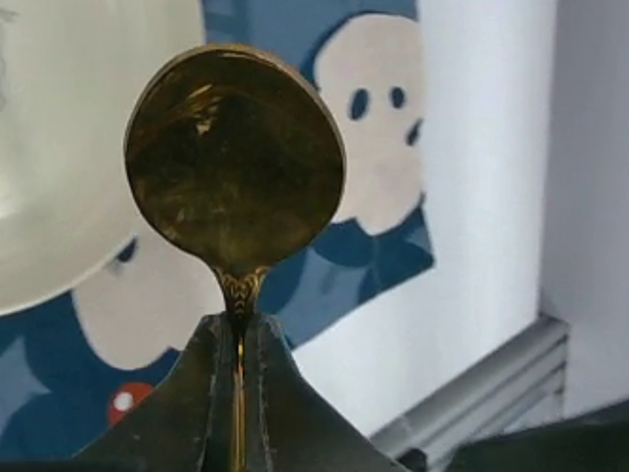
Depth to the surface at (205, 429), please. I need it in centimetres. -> 8.6
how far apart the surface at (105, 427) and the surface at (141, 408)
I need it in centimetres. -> 30.6
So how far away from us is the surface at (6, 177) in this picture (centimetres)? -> 29.9
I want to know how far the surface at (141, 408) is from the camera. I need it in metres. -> 0.093
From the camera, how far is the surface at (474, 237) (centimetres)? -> 57.4
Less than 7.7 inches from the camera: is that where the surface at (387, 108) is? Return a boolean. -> false
